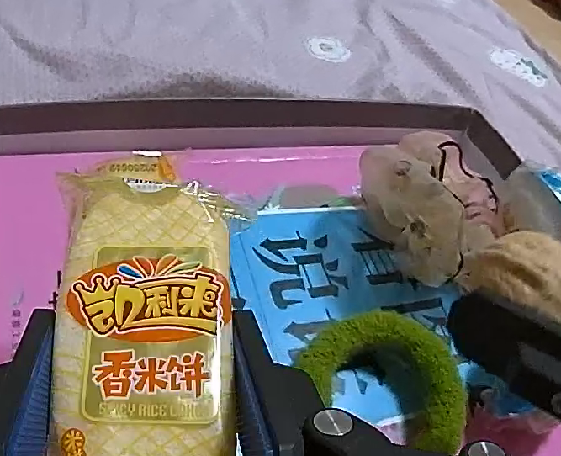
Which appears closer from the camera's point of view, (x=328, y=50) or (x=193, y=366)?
(x=193, y=366)

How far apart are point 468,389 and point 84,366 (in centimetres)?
17.9

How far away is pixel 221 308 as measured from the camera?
0.112 metres

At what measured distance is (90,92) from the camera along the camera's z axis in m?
0.275

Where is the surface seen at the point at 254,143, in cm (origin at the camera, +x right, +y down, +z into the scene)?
(-1.4, -4.6, 28.6)

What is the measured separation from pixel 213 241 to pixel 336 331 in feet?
0.312

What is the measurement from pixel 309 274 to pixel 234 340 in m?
0.128

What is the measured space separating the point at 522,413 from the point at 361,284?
9.7 cm

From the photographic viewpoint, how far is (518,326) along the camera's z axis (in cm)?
11.4

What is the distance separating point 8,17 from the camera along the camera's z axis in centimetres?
31.2

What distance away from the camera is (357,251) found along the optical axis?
0.254 meters

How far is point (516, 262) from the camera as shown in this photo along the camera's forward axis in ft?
0.409

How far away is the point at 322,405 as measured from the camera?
0.303 ft

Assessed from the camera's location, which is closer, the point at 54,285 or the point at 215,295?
the point at 215,295

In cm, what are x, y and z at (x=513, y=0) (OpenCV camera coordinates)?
(39.2, -34.0, 71.3)

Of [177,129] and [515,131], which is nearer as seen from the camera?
[177,129]

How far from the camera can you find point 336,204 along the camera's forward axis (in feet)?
0.897

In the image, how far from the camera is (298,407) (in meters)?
0.091

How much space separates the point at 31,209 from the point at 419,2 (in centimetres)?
46.4

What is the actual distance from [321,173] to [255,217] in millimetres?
55

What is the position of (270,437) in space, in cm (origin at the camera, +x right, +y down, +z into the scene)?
(0.0, 3.5, 8.4)

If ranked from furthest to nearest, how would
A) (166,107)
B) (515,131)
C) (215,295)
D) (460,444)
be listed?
(515,131)
(166,107)
(460,444)
(215,295)

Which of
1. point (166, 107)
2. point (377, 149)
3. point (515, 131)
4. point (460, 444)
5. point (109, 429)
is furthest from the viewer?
point (515, 131)
